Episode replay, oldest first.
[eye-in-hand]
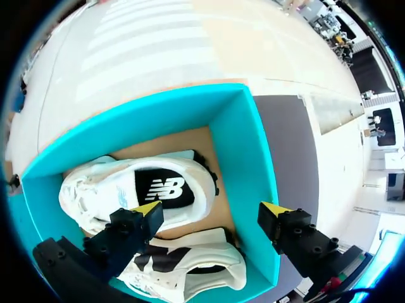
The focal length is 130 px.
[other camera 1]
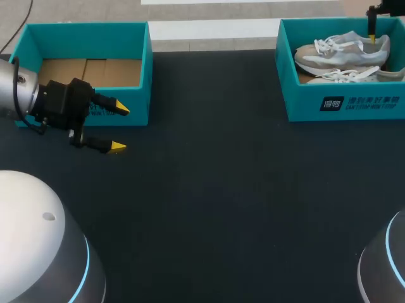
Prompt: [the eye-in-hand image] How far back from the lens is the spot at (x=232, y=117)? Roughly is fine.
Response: 0.14 meters

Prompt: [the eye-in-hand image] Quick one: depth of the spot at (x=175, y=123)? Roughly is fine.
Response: 0.16 meters

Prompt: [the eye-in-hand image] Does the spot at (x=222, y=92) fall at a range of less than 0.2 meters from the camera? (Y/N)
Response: Y

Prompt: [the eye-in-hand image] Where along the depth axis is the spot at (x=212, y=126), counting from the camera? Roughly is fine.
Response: 0.22 meters

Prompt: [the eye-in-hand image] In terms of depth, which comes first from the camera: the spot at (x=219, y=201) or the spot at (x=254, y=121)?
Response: The spot at (x=254, y=121)

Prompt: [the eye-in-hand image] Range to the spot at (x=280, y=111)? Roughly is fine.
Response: 0.29 meters

